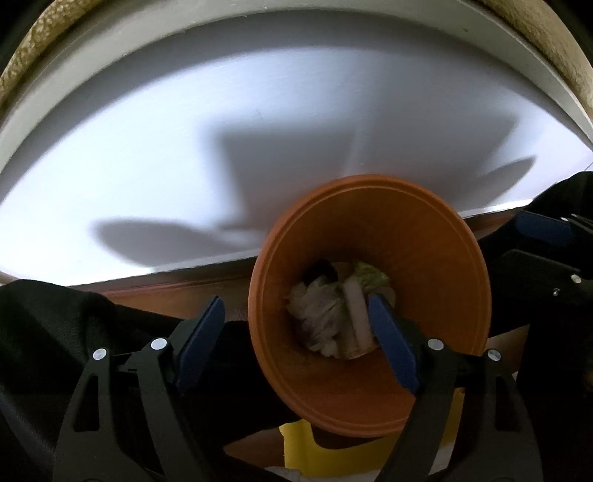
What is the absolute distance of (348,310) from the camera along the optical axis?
0.318 m

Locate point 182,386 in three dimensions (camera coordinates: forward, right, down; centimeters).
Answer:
(5.8, -3.9, 4.9)

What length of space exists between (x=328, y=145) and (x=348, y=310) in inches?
9.53

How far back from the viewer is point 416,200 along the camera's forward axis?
196 millimetres

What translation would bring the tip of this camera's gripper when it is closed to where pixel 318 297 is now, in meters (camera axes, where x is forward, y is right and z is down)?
(0.187, 0.029, 0.045)

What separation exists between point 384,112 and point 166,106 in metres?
0.131

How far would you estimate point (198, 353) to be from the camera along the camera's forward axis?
0.076 metres

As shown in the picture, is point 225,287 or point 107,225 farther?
point 225,287

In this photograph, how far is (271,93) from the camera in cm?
10.1

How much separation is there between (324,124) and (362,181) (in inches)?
2.98

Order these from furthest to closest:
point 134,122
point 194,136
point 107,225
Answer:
point 107,225 > point 194,136 > point 134,122

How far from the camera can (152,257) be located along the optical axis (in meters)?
0.284

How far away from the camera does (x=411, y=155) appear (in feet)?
0.569

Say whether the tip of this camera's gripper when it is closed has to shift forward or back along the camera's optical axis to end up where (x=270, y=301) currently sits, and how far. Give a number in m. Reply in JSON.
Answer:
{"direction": "forward", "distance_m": 0.063}

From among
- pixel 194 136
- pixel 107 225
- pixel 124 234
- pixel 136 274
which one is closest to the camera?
pixel 194 136

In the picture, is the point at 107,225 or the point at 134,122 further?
the point at 107,225

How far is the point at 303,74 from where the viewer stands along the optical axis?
92 mm

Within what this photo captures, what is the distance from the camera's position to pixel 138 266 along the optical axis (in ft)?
1.002

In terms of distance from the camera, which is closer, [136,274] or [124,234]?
[124,234]

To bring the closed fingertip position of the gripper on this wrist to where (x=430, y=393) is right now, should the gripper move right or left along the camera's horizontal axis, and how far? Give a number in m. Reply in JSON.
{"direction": "right", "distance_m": 0.038}

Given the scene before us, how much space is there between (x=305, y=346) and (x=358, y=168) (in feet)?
0.849

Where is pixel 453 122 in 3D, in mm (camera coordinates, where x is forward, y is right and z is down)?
(131, 122, -94)

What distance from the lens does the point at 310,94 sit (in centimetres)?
10.5

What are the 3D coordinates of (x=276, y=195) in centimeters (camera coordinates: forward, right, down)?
(20.6, -2.0, -4.2)

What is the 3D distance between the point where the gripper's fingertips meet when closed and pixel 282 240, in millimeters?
67

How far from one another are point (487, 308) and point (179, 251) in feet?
1.225

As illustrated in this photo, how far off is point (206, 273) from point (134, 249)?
153mm
